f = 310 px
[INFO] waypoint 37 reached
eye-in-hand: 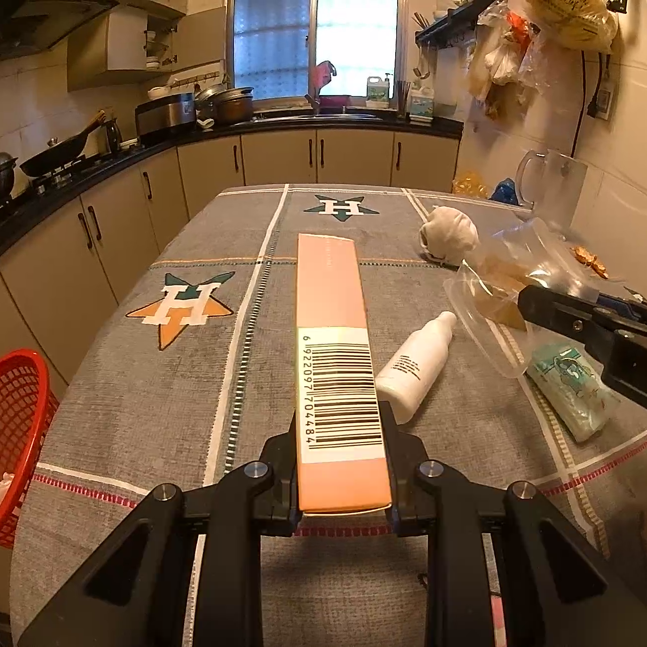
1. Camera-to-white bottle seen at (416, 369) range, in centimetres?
16.4 cm
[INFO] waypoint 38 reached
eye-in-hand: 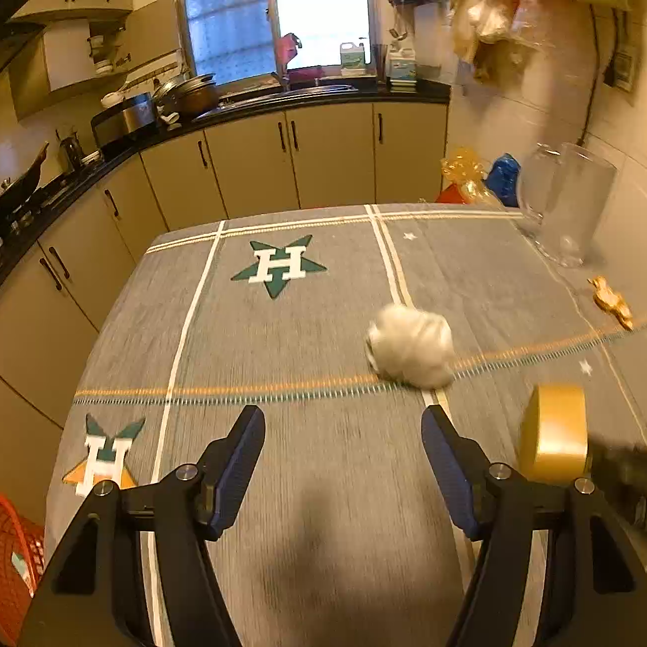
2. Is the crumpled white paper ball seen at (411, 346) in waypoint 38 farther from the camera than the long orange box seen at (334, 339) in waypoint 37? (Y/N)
Y
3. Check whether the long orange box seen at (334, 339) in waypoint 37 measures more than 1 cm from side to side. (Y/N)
Y
